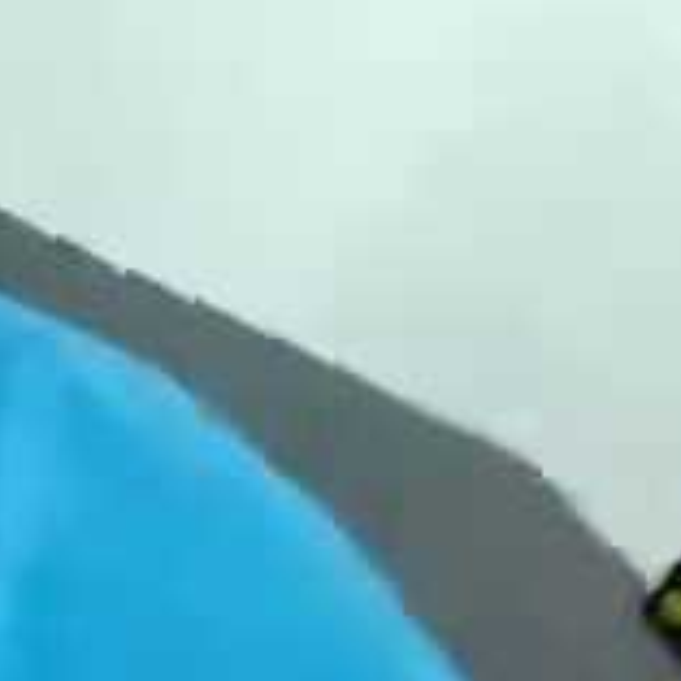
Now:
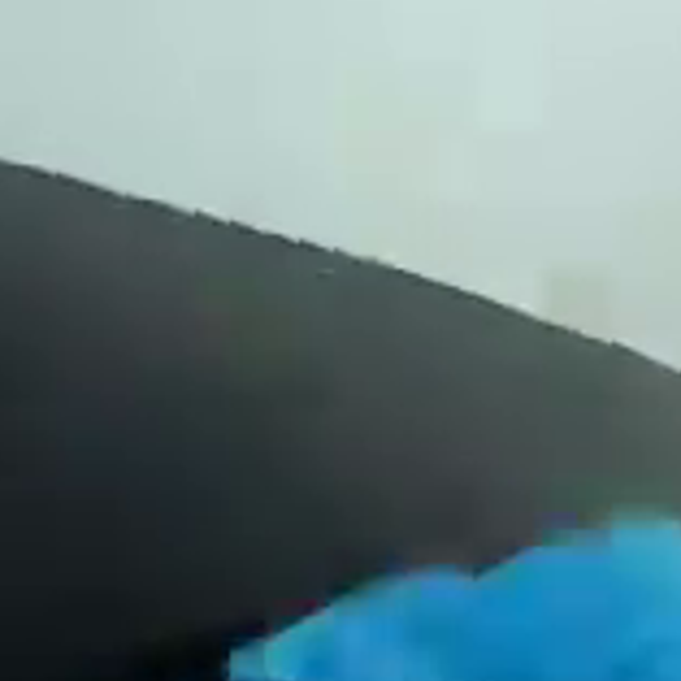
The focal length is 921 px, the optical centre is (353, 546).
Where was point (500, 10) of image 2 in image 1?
[335, 120]
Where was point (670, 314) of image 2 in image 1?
[508, 401]
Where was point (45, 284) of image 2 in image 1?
out of view
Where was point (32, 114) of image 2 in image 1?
out of view
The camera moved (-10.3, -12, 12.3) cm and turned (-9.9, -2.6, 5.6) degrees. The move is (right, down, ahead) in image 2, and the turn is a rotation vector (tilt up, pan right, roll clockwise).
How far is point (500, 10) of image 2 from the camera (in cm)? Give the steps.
In image 1: (335, 120)
Lens distortion: too large to triangulate
Estimated depth: about 44.1 cm
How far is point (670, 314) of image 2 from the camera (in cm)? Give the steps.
In image 1: (508, 401)
Lens distortion: too large to triangulate
Estimated depth: about 77.2 cm
